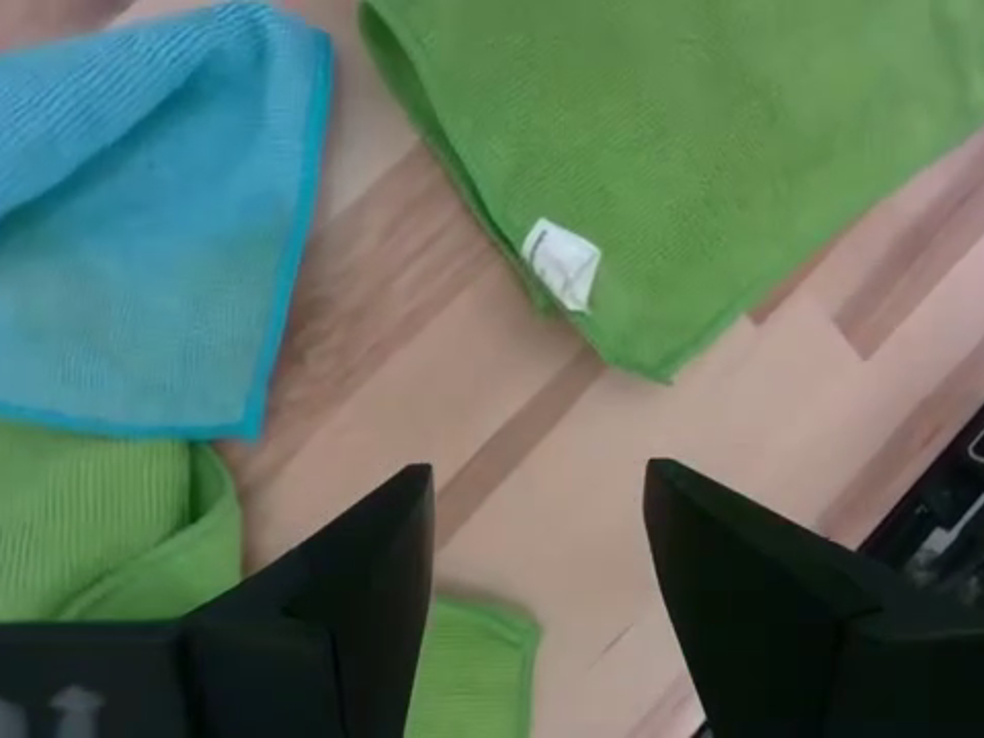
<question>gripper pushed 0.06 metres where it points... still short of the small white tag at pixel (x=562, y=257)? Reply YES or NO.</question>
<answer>YES</answer>
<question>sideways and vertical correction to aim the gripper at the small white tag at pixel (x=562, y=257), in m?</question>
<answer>0.016 right, 0.020 up</answer>
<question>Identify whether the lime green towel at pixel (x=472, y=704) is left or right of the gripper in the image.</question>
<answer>left</answer>
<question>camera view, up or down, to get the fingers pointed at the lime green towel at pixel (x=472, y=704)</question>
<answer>down</answer>
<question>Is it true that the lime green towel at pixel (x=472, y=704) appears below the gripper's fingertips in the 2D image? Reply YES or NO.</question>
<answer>YES</answer>
